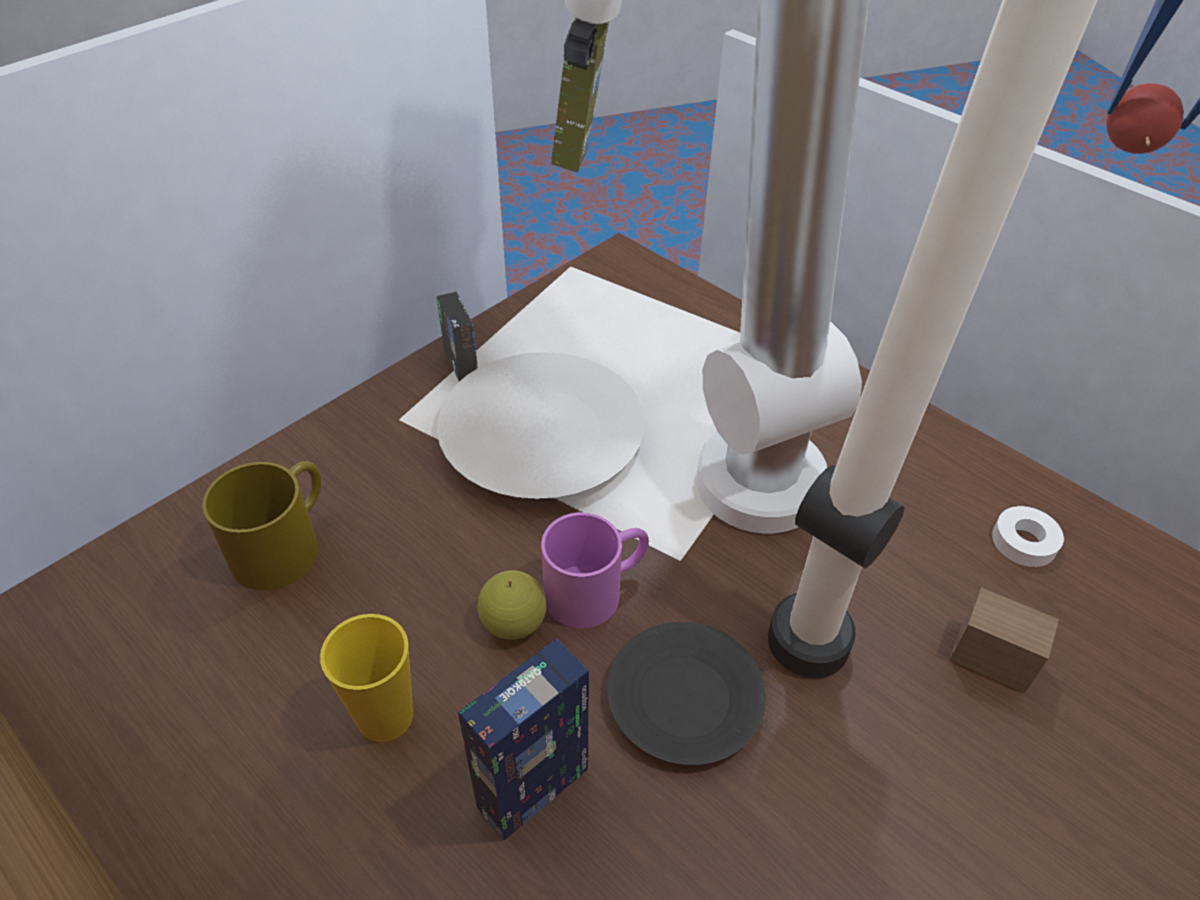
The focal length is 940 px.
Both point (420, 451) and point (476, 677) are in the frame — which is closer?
point (476, 677)

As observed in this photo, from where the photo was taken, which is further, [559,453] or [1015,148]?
[559,453]

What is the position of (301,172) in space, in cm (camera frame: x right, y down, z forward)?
(-40.4, -37.5, 126.8)

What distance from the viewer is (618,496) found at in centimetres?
103.1

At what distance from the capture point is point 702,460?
1022 mm

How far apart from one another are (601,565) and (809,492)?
0.892 ft

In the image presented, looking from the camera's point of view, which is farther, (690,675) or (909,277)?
(690,675)

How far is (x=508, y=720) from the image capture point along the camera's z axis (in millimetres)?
667

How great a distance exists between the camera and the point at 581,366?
1150 mm

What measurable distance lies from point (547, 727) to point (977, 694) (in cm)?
42.6

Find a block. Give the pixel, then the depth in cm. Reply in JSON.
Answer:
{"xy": [1004, 640], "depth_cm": 84.2}

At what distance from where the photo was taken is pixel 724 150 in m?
1.458

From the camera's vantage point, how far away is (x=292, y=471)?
94.2cm

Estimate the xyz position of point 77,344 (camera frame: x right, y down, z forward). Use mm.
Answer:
(-647, -131, 1161)

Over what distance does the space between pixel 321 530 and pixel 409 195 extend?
0.642m

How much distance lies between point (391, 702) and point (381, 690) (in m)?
0.030

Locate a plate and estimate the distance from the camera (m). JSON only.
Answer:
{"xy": [686, 693], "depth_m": 0.864}

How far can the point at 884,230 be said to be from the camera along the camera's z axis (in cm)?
132.8

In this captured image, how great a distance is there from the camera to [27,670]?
87.6 cm
